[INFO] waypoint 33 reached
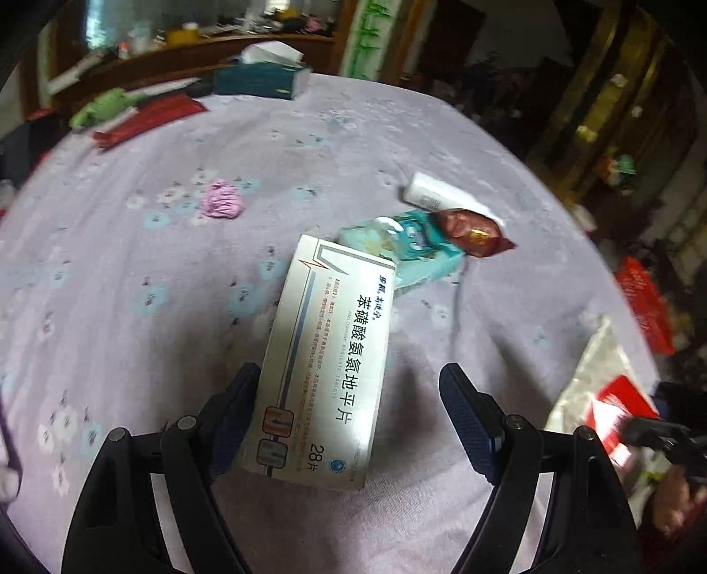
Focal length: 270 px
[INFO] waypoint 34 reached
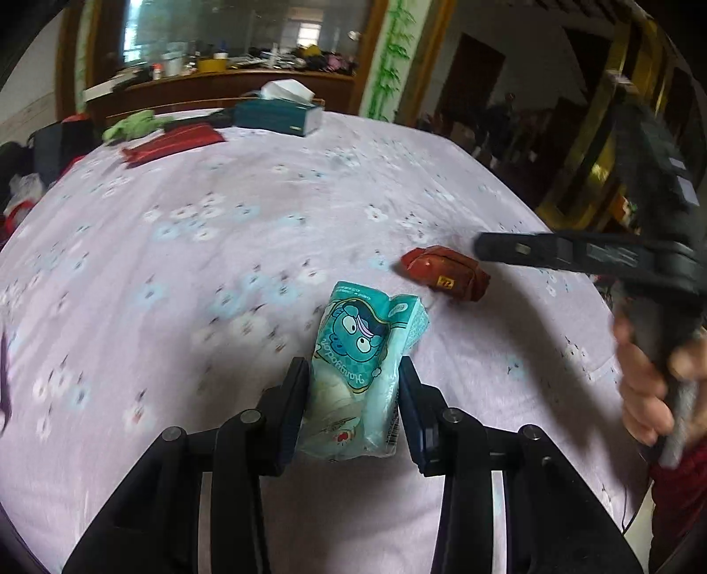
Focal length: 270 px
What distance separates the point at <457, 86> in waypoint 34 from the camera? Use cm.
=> Its depth is about 334.7 cm.
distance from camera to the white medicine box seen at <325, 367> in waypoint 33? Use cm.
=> The depth is 10.2 cm.
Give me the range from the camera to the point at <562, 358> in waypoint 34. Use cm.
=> Roughly 19.8 cm from the viewpoint.
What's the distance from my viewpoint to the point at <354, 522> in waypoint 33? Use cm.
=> The point at <354, 522> in waypoint 33 sits about 9.4 cm away.
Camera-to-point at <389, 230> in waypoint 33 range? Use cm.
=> Somewhere near 17.4 cm.
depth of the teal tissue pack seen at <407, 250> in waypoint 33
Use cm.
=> Roughly 17.0 cm from the viewpoint.
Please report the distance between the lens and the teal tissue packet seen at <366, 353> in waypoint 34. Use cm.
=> It's roughly 11.0 cm from the lens.
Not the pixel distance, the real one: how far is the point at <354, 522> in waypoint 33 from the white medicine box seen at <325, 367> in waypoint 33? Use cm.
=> It's about 7.9 cm.
